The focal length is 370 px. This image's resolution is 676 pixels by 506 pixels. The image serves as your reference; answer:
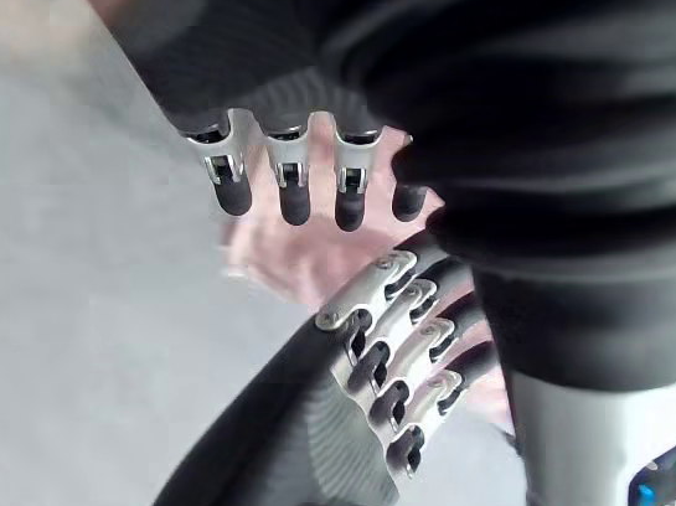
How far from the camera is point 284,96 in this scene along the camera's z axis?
75 millimetres

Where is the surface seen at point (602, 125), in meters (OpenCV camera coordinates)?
(0.027, -0.013, 0.039)

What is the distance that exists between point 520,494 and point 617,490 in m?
0.386

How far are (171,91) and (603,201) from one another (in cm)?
8.4

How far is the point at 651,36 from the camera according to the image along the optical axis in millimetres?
35

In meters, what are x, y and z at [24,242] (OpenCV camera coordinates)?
(-0.368, -0.012, 0.440)

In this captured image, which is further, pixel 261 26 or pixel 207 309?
pixel 207 309

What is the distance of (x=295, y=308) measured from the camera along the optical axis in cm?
37.0

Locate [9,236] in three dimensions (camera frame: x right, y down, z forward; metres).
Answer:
(-0.389, -0.020, 0.445)

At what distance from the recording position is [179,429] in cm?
46.6

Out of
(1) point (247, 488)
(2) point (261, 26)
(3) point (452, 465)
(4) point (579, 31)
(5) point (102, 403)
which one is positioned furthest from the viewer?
(5) point (102, 403)

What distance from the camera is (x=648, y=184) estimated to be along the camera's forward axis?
0.133ft

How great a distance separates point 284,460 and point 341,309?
0.167 feet

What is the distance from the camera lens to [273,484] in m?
0.107

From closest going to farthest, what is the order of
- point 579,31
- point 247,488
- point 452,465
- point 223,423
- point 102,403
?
point 579,31, point 247,488, point 223,423, point 452,465, point 102,403

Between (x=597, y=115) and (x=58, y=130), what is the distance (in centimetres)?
47.2

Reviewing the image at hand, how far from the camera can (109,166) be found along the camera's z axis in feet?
1.237

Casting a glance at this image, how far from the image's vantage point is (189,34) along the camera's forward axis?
6.8 cm

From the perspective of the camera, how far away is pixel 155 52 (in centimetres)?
7.6

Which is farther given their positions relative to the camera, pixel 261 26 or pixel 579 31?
pixel 261 26

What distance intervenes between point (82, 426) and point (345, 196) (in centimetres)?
54.4

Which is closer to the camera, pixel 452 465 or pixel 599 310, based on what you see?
pixel 599 310

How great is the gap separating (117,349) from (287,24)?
496 millimetres
